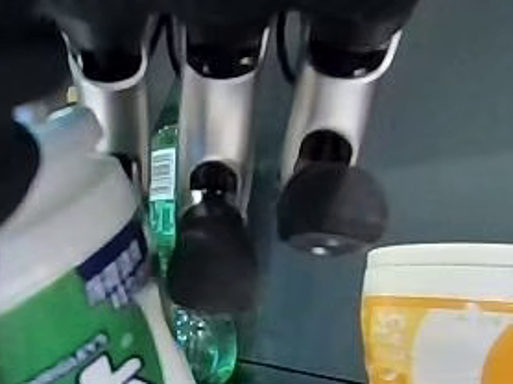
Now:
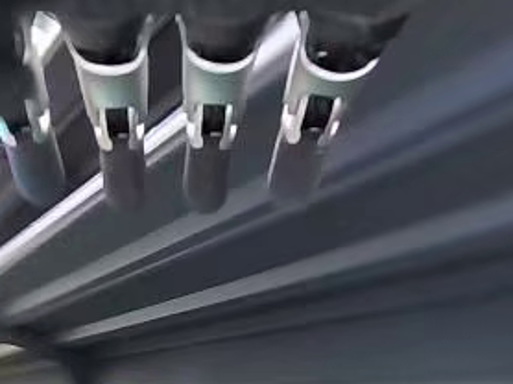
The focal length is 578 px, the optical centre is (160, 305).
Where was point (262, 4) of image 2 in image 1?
on the gripper
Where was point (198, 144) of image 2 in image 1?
moved
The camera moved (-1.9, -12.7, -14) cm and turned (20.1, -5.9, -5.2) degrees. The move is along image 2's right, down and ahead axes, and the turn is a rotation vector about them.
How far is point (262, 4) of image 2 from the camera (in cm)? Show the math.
In image 1: it moves with the camera, so can't triangulate
Depth ≈ 7.9 cm
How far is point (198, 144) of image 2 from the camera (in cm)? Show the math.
In image 1: it moved, so can't triangulate
Depth ≈ 18.5 cm
